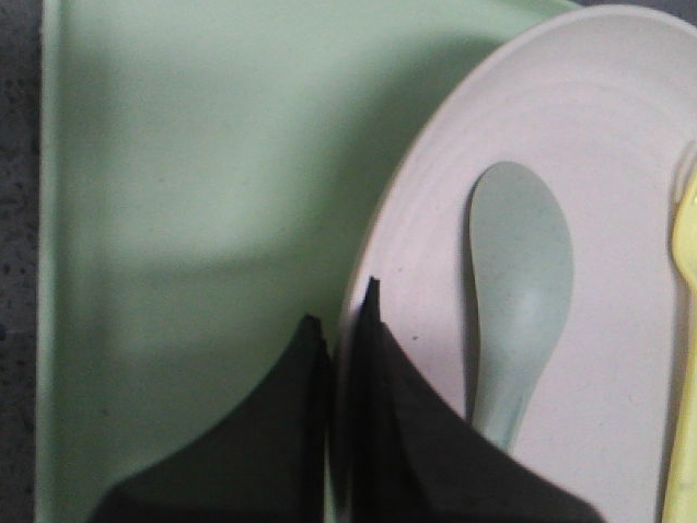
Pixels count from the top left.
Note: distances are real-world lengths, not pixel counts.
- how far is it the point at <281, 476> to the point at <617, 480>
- about 18.9 cm
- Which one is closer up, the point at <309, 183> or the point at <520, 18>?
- the point at <309, 183>
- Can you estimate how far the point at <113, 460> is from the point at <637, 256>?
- about 19.0 cm
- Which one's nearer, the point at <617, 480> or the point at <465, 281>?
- the point at <465, 281>
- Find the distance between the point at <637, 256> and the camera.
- about 20.7 cm
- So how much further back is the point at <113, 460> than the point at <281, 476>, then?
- about 6.7 cm
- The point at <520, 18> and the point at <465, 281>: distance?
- about 13.6 cm
